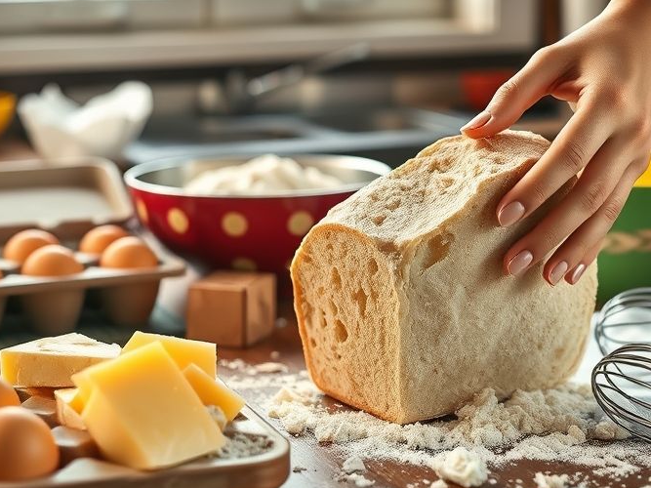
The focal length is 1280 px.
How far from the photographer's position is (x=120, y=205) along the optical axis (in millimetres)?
1516

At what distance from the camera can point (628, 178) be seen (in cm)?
108

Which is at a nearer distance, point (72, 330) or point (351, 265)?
point (351, 265)

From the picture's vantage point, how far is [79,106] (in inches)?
115

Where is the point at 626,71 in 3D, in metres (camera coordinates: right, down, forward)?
(0.25, -0.15, 1.07)

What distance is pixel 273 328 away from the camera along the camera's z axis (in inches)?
50.9

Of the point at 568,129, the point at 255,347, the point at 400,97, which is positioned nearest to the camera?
the point at 568,129

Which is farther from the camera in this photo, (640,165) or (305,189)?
(305,189)

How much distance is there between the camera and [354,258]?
3.38 feet

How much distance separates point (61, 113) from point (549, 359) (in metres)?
1.73

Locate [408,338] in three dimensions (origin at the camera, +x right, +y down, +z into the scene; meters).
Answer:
(0.07, 0.07, 1.01)

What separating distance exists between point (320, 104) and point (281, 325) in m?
1.88

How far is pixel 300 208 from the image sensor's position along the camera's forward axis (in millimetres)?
1375

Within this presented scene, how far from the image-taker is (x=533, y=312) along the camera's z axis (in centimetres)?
107

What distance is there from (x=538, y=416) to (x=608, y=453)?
0.08 meters

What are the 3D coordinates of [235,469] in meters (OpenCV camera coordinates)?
(-0.06, 0.14, 0.83)

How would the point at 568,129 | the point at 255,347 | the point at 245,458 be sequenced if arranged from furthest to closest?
the point at 255,347 > the point at 568,129 > the point at 245,458

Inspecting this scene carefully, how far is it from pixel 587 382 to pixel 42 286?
1.70 feet

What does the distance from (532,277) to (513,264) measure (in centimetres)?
6

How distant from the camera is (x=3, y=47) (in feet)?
9.28

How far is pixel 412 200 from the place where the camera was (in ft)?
3.46

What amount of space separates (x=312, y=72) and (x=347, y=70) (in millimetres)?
218

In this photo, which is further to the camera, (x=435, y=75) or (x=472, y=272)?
(x=435, y=75)
